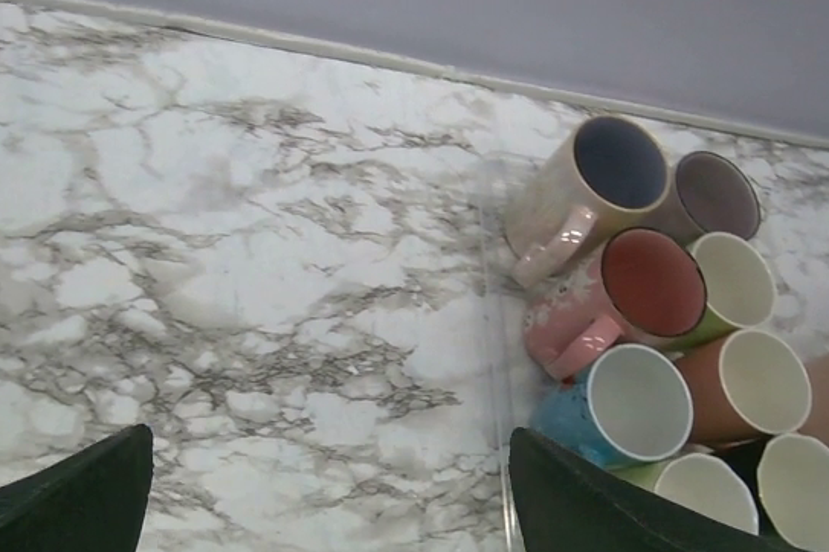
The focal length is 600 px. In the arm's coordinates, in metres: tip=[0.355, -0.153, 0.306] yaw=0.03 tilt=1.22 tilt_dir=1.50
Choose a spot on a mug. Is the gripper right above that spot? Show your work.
Mug: at (605, 179)
Where the gripper would land: (235, 525)
Offset right in the picture ≈ 0.251 m
Offset up in the picture ≈ 0.251 m
Picture right, in the arm's axes = (cos(yaw), sin(yaw)) = (cos(0.03), sin(0.03)) = (1.000, 0.030)
Picture up, in the arm's axes = (-sin(yaw), cos(yaw)) = (-0.030, 1.000)
Move = offset right · picture right + offset up · picture up = 0.251 · (1.000, 0.030) + 0.251 · (-0.030, 1.000) = (0.243, 0.259) m
Goal = tip + move = (0.355, -0.153) + (0.243, 0.259) = (0.598, 0.106) m
Length of the move = √(0.243² + 0.259²) = 0.355 m
Lined up (within 0.02 m)? 0.355 ≥ 0.02, so no
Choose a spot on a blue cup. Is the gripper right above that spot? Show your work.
Blue cup: at (622, 412)
Where the gripper would land: (235, 525)
Offset right in the picture ≈ 0.260 m
Offset up in the picture ≈ 0.076 m
Picture right, in the arm's axes = (cos(yaw), sin(yaw)) = (cos(0.03), sin(0.03)) = (1.000, 0.030)
Picture up, in the arm's axes = (-sin(yaw), cos(yaw)) = (-0.030, 1.000)
Move = offset right · picture right + offset up · picture up = 0.260 · (1.000, 0.030) + 0.076 · (-0.030, 1.000) = (0.258, 0.084) m
Goal = tip + move = (0.355, -0.153) + (0.258, 0.084) = (0.613, -0.069) m
Length of the move = √(0.258² + 0.084²) = 0.271 m
Lined up (within 0.02 m)? 0.271 ≥ 0.02, so no
